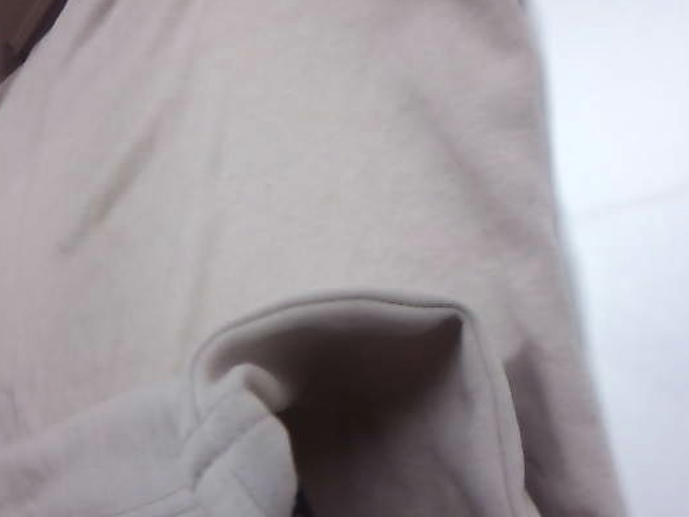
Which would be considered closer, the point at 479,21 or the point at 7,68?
the point at 479,21

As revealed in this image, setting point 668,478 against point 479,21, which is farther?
point 479,21

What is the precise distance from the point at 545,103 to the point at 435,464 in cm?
10.2

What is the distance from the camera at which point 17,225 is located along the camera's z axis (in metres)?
0.444

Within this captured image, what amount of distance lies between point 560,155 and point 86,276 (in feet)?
0.931

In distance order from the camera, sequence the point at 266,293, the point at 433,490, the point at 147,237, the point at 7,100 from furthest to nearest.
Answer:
1. the point at 7,100
2. the point at 147,237
3. the point at 266,293
4. the point at 433,490

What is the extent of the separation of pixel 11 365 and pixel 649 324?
40.9 cm

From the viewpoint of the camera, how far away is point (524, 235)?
150 millimetres

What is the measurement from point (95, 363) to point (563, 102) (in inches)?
10.64

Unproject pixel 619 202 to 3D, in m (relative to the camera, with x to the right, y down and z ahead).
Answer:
(0.064, -0.013, 0.142)

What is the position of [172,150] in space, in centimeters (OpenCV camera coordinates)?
(-8.6, -5.4, 29.5)

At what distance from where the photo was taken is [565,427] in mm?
142

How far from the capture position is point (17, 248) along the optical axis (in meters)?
0.436

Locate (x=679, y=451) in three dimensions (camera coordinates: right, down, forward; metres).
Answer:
(0.069, 0.040, 0.125)

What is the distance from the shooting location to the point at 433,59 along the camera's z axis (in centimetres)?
17.8

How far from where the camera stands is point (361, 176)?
0.196 metres

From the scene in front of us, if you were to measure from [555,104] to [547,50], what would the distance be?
0.053 feet

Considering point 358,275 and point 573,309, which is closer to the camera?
point 573,309

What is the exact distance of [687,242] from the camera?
0.131m

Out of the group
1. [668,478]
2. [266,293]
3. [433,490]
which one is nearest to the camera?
[668,478]

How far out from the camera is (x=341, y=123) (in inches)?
8.17

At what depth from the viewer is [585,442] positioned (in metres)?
0.138

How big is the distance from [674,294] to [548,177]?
1.59 inches
